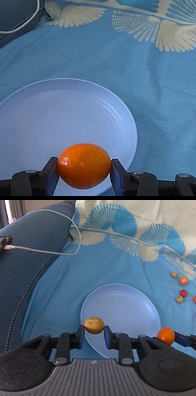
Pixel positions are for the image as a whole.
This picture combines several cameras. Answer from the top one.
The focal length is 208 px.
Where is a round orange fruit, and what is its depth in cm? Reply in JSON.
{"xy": [84, 166], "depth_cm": 12.3}
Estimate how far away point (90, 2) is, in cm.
53.9
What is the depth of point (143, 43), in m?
0.413
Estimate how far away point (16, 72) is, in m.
0.369
